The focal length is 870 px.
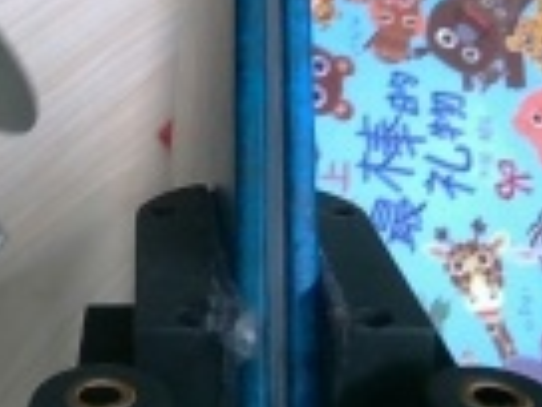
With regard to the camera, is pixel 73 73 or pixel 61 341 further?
pixel 73 73

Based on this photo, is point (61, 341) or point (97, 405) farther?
point (61, 341)

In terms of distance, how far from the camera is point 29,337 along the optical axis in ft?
1.270

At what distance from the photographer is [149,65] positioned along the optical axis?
18.00 inches

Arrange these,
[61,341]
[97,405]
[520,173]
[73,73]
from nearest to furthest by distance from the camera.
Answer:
[97,405], [61,341], [73,73], [520,173]

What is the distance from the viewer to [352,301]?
0.275 ft

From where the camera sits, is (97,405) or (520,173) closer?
(97,405)

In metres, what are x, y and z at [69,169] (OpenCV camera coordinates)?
(-0.101, -0.017, 0.421)

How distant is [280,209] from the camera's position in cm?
8.9

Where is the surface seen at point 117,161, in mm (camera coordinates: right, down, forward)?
(-78, -21, 431)

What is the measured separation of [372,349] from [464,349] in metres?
0.360

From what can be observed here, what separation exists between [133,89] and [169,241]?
0.361 meters

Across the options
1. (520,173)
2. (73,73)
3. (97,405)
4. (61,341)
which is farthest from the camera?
(520,173)

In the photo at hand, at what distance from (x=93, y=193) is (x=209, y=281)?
0.342 meters

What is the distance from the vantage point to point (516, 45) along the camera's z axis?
0.509m

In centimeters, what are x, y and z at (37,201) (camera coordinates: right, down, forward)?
(-11.4, -0.1, 41.0)

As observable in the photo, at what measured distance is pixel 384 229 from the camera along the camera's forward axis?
17.11 inches

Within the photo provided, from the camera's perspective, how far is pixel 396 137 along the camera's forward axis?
0.457 metres

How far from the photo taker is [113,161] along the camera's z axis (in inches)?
16.96

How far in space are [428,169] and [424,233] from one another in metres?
0.036

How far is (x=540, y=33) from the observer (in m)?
0.519

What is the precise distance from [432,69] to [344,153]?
7.9 cm

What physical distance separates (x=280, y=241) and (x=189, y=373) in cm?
1.6
